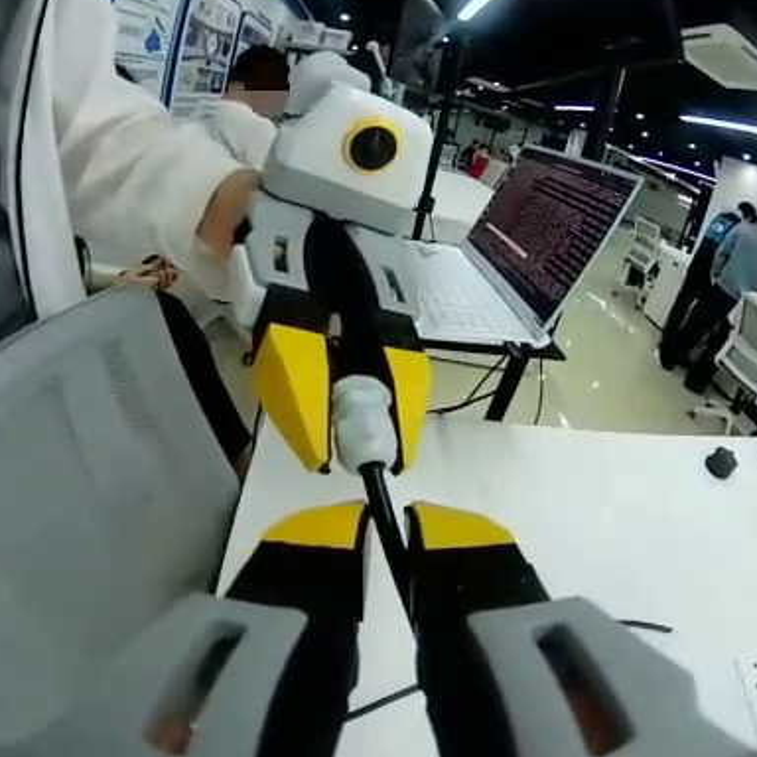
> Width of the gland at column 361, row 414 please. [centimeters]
2.0 cm.
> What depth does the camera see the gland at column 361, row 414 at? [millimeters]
127 mm.
